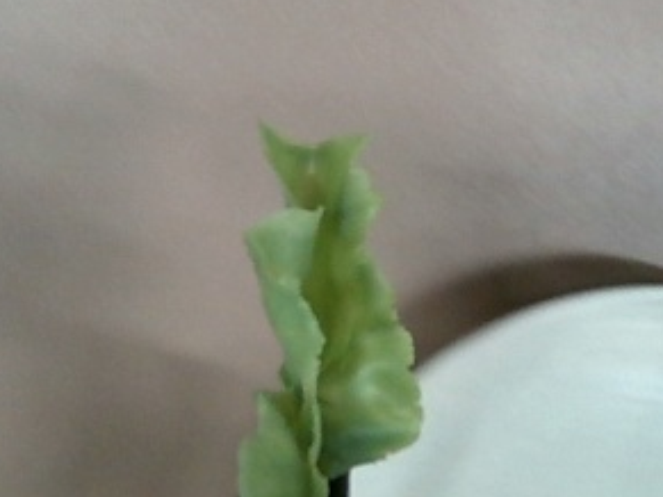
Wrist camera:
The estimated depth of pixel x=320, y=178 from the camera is 0.147 m.
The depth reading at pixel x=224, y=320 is 0.258 m.
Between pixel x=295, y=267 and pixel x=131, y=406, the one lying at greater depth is pixel x=131, y=406.
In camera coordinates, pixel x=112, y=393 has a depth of 0.261 m.
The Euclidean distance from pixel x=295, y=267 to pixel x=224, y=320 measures 0.118 m.
